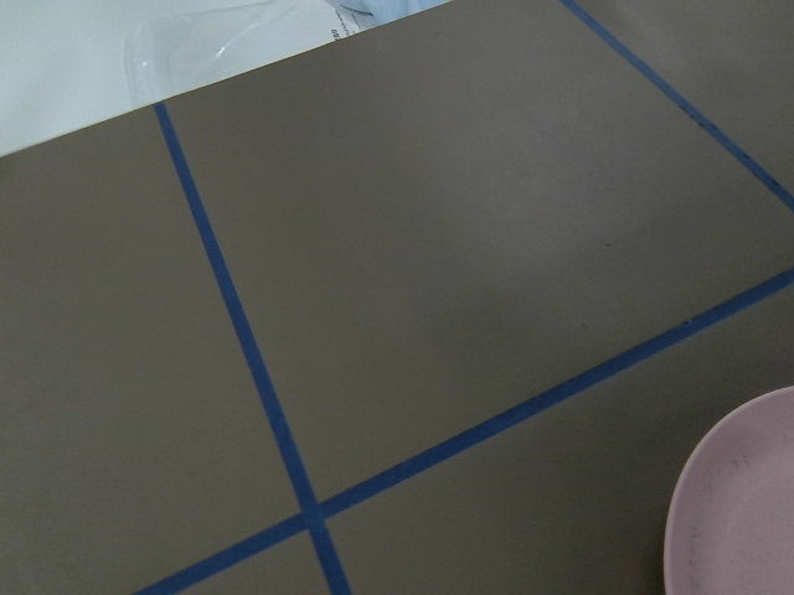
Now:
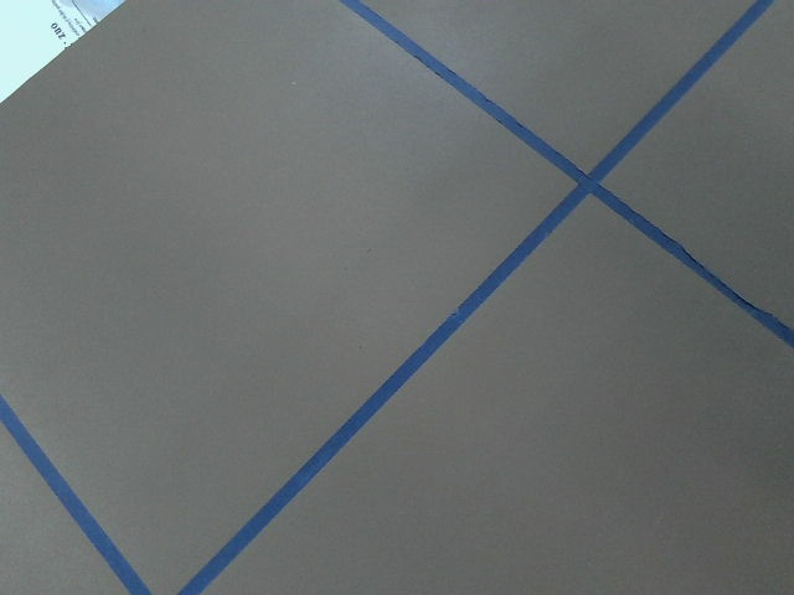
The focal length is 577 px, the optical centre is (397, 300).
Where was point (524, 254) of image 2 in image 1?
[767, 292]
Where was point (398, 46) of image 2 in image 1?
[666, 95]
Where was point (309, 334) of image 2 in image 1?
[533, 297]
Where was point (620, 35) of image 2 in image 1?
out of view
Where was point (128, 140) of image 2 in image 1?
[402, 101]
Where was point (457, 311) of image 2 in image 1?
[689, 322]
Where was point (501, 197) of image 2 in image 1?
[750, 237]
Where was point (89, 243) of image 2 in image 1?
[345, 167]
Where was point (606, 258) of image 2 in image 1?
out of view
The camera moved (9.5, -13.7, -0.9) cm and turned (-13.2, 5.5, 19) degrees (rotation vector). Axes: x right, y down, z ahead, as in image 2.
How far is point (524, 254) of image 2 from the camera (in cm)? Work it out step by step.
Match in image 1: (767, 292)
Lens distortion: small
Without the rotation = (767, 292) rotated by (13.2, -5.5, -19) degrees = (667, 50)
Parallax in y = 50 - 254 = -204 px
Pixels from centre = 50 - 300 = -250 px
Depth = (focal length * move down - pixels from centre * move ahead) / parallax = (577 * (-13.7) - (-250) * (-0.9)) / (-204) = (-7904.9 - 225) / (-204) = -8129.9 / (-204) = 39.9 cm
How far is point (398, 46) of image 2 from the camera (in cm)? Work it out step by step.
Match in image 1: (666, 95)
Lens distortion: small
Without the rotation = (666, 95) rotated by (13.2, -5.5, -19) degrees = (522, -138)
Parallax in y = -138 - 46 = -184 px
Pixels from centre = -138 - 300 = -438 px
Depth = (focal length * move down - pixels from centre * move ahead) / parallax = (577 * (-13.7) - (-438) * (-0.9)) / (-184) = (-7904.9 - 394.2) / (-184) = -8299.1 / (-184) = 45.1 cm
